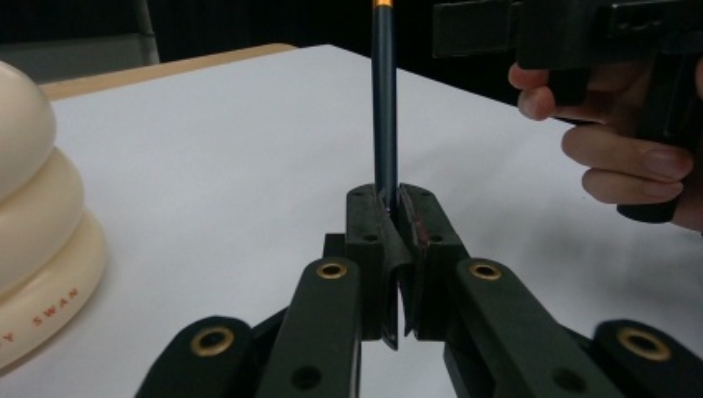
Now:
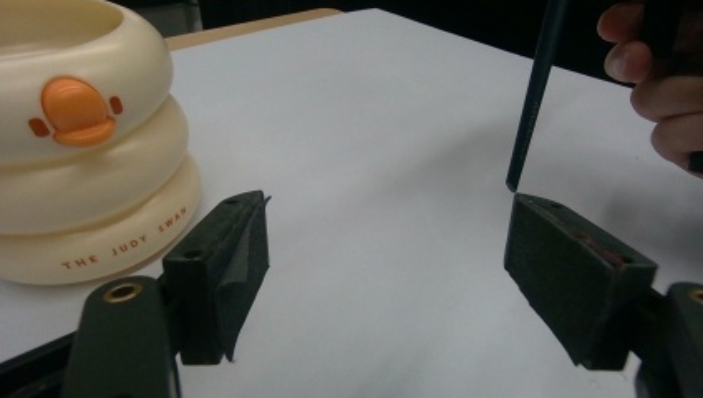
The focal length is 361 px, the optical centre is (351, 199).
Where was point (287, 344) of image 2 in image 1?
out of view
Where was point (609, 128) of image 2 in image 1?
[556, 166]
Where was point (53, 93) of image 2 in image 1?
out of view
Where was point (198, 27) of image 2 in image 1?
[153, 58]
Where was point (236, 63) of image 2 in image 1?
[174, 103]
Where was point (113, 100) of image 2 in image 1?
out of view
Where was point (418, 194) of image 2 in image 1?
hidden
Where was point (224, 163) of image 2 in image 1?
[144, 221]
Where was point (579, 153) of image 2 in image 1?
[529, 194]
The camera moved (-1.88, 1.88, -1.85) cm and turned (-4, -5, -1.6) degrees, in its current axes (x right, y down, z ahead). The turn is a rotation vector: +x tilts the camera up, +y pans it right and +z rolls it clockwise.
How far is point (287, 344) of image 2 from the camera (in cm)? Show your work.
Match in image 1: out of view, so can't triangulate
Depth ≈ 15.3 cm
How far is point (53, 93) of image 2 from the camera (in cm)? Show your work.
Match in image 1: out of view, so can't triangulate
Depth ≈ 11.0 cm
